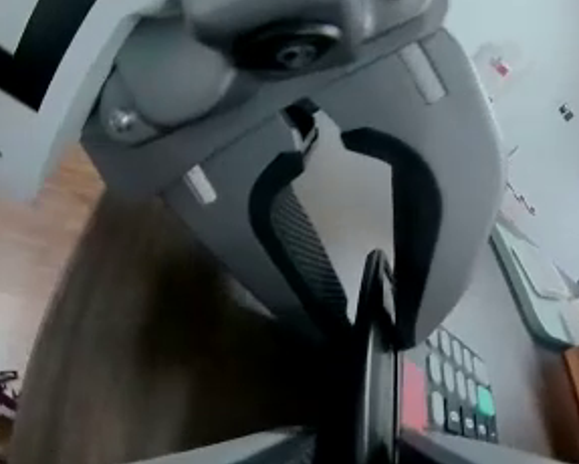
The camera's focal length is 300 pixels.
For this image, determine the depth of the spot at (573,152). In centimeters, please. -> The spot at (573,152) sits about 225.0 centimeters away.
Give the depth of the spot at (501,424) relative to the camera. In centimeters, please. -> 17.6 centimeters, roughly.
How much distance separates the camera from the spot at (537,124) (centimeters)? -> Maybe 216.3 centimeters.
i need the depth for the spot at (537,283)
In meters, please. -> The camera is 0.359 meters from the spot at (537,283).
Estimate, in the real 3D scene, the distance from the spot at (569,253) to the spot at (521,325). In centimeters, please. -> It comes to 486.9 centimeters.
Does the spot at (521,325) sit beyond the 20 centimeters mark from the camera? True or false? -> true
